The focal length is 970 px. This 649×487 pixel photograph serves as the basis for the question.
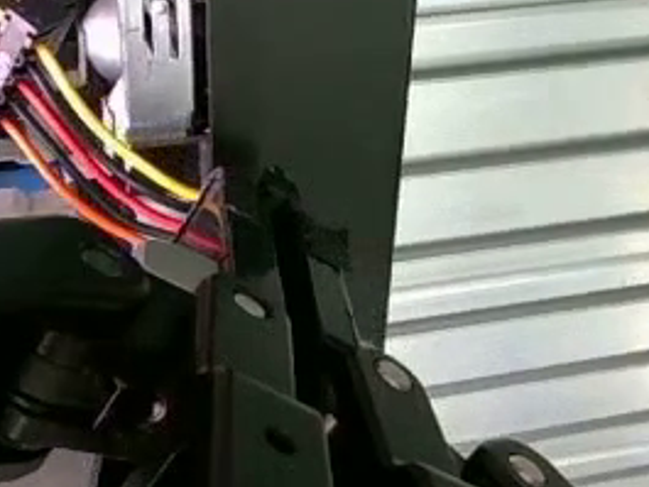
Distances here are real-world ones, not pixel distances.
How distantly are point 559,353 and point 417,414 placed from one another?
0.370 meters

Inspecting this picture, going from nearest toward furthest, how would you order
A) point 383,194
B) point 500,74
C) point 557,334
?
point 383,194, point 500,74, point 557,334

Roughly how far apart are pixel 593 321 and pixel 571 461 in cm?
9.1

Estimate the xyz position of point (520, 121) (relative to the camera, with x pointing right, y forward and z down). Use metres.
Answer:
(0.076, 0.401, -0.048)

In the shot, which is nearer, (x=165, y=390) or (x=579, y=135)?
(x=165, y=390)

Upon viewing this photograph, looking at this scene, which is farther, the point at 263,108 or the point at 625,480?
the point at 625,480

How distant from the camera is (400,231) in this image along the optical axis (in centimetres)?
41.1

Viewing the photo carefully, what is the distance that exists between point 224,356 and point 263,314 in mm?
15

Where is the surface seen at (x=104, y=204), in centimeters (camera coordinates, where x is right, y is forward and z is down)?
(-3.6, 15.6, -0.6)

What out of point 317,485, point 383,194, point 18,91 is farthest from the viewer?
point 383,194

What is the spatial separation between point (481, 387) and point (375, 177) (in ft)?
1.018

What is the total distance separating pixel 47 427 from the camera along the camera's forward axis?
0.104 m

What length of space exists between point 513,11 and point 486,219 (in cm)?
8.8

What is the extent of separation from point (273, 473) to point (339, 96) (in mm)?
95

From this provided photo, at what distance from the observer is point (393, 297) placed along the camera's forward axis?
0.428 metres

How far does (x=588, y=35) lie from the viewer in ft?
1.285

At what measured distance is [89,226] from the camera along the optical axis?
11.5 cm

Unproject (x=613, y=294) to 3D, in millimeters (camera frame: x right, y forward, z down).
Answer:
(132, 467, 25)

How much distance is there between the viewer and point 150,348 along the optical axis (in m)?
0.111

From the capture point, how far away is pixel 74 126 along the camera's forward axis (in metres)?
0.151

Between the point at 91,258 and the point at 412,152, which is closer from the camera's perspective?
the point at 91,258

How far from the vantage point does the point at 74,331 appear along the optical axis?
0.342ft

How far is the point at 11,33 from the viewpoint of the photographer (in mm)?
144
